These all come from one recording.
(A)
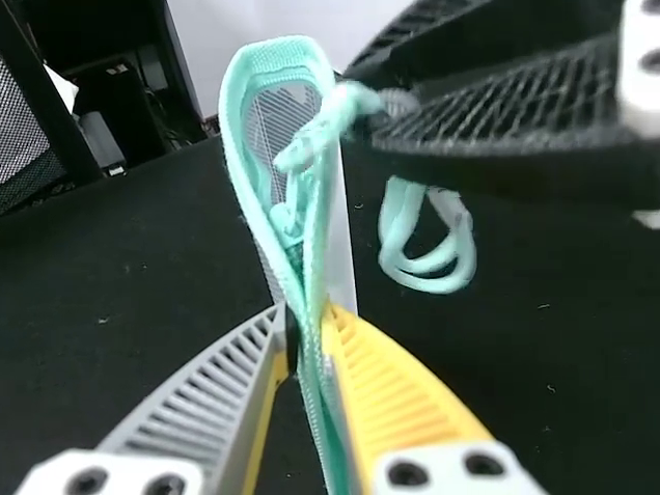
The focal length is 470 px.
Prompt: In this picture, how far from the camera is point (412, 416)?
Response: Approximately 8.7 centimetres

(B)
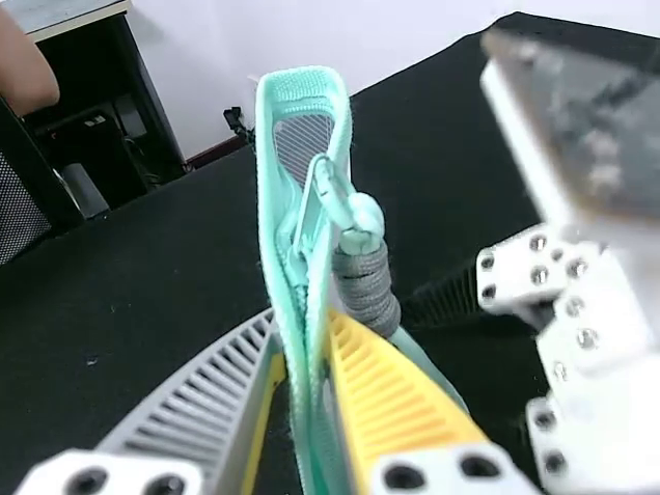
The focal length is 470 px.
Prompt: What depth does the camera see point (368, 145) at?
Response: Approximately 56.6 centimetres

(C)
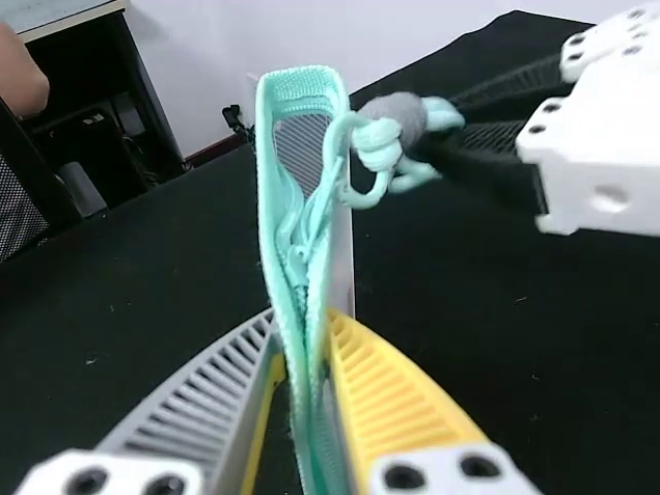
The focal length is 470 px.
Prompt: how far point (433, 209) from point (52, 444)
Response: Approximately 38.1 centimetres

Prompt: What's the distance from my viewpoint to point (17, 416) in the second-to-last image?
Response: Approximately 41.0 centimetres

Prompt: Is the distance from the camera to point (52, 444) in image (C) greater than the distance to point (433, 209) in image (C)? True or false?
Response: False

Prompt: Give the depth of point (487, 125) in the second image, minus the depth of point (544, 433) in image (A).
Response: 25.6 centimetres

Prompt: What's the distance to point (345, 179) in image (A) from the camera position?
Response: Approximately 45.7 centimetres

